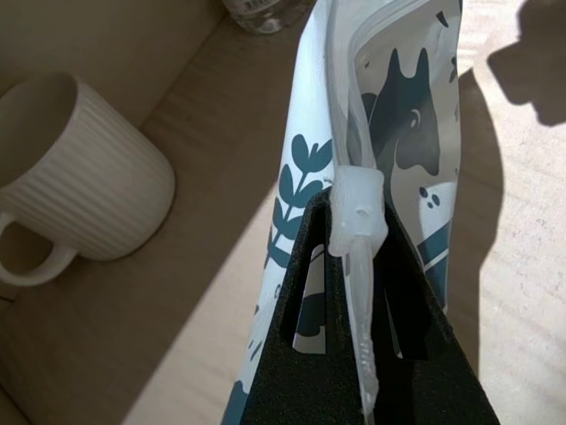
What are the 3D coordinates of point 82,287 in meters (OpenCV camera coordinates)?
(-0.138, 0.052, 0.351)

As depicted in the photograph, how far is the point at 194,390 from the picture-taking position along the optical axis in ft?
0.902

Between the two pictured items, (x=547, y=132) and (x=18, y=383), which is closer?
(x=547, y=132)

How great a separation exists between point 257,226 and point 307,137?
0.582 ft

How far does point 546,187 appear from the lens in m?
0.241

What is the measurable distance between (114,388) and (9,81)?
0.673 feet

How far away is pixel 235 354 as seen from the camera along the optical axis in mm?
273

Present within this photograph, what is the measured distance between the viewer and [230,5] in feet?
1.236

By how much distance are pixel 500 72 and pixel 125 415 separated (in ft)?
0.958

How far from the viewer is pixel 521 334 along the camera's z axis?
0.708ft

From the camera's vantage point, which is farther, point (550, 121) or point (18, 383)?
point (18, 383)

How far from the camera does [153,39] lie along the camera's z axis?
393mm

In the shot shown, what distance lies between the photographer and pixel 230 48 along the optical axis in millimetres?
410

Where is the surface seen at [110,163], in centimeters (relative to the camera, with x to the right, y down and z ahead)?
(-10.0, -2.9, 29.8)

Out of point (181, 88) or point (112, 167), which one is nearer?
point (112, 167)

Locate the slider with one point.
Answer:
[356,201]

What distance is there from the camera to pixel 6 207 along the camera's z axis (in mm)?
280
